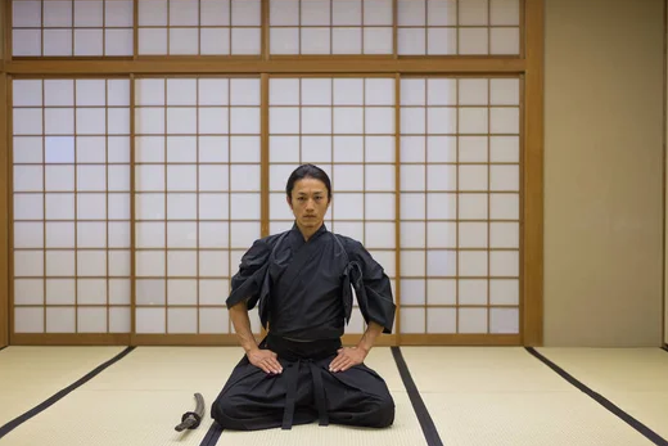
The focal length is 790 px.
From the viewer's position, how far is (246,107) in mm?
5427

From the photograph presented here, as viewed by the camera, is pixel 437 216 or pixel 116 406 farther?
pixel 437 216

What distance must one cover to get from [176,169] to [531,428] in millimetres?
3120

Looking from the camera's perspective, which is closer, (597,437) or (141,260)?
(597,437)

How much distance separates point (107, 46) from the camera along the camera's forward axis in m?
5.41

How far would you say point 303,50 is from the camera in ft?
17.8

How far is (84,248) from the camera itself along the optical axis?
17.9 feet

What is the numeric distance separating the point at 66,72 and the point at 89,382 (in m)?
2.28

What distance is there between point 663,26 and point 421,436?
3591 mm

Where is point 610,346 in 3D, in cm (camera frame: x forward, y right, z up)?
(536, 186, -83)

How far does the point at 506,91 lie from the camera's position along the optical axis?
5.44 metres

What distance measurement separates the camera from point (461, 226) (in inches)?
215

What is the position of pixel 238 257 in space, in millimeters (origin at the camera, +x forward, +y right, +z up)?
(5450, -658, -239)

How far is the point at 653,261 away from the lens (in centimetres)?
536

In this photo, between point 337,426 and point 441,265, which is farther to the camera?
point 441,265

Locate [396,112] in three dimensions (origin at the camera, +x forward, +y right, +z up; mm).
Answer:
(5391, 421, 747)

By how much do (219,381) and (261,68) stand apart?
221cm

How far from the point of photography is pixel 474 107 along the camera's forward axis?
5.44 metres

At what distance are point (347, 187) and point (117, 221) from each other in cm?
160

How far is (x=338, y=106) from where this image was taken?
5.43 metres

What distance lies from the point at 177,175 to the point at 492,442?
124 inches
